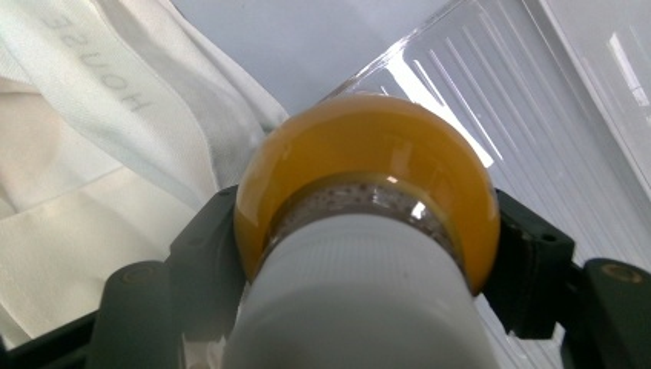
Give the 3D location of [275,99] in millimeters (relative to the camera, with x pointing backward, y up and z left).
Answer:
(-196, 50, 29)

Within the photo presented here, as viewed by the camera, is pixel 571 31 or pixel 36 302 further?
pixel 36 302

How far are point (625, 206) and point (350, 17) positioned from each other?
196mm

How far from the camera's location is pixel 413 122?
3.01 inches

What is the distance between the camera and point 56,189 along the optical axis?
0.221m

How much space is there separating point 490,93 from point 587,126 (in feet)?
0.191

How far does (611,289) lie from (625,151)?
0.580 ft

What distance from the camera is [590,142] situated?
0.620ft

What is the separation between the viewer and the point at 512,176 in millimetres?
198

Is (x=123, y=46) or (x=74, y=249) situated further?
(x=74, y=249)

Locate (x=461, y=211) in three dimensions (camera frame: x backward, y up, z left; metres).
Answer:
(-0.077, -0.006, -0.032)

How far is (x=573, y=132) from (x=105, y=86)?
23.3 centimetres

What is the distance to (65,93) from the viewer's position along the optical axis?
4.96 inches

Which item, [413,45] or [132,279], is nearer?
[132,279]

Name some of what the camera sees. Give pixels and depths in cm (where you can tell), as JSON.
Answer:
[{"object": "bottle", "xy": [369, 254], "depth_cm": 5.5}, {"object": "clear plastic tray", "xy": [539, 100]}]

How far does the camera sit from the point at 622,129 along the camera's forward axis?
18.6 cm

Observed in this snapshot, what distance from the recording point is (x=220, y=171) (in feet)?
0.358

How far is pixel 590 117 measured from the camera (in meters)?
0.185
